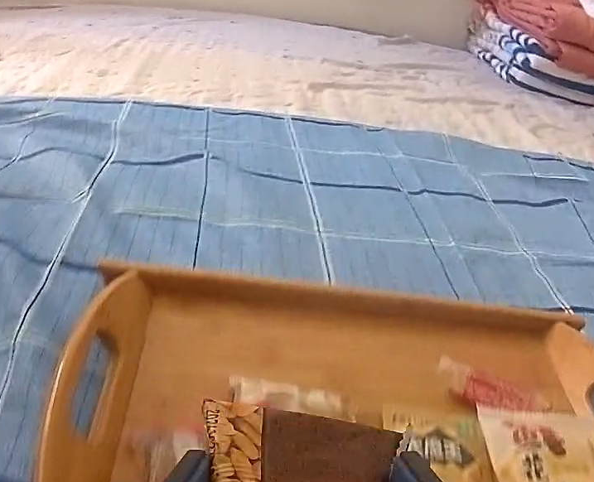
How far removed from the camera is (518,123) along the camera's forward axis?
0.995 m

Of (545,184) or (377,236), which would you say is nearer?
(377,236)

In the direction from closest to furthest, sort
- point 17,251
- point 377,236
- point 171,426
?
point 171,426 < point 17,251 < point 377,236

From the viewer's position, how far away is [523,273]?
1.788 feet

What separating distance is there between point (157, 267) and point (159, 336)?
57mm

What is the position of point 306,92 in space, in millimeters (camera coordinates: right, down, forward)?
(14, -233, 952)

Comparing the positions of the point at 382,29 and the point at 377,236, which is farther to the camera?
the point at 382,29

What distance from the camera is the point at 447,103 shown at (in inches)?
41.44

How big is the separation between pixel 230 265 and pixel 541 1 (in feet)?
3.827

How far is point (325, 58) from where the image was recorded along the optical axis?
1199 mm

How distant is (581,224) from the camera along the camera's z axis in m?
0.652

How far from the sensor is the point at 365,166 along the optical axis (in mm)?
701

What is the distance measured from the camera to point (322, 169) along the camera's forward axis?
0.678 m

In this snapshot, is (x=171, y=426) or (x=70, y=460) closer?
(x=70, y=460)

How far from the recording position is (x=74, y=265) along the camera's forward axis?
1.436 ft

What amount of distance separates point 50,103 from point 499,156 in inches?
23.37

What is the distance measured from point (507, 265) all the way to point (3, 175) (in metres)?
0.488

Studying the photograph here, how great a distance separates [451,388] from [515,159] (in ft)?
1.646

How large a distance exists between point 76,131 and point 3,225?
0.746 ft

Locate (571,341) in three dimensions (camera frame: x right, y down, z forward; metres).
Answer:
(0.203, 0.071, 0.423)

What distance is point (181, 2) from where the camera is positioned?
4.825ft

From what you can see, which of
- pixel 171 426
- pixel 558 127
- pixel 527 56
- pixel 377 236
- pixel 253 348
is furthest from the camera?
pixel 527 56

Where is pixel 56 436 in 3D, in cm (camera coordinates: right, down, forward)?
(-11.4, 8.9, 26.5)
